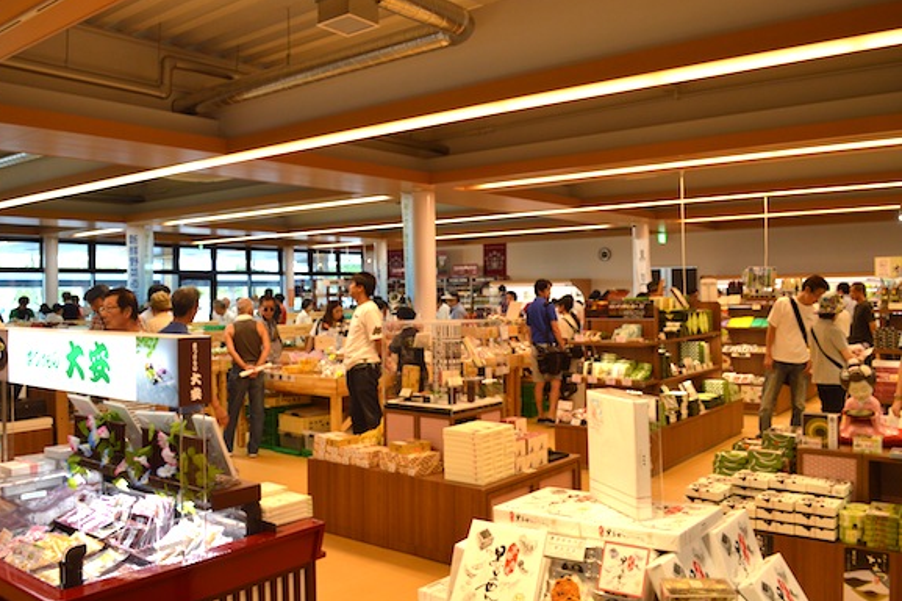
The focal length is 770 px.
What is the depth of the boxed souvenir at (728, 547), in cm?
265.9
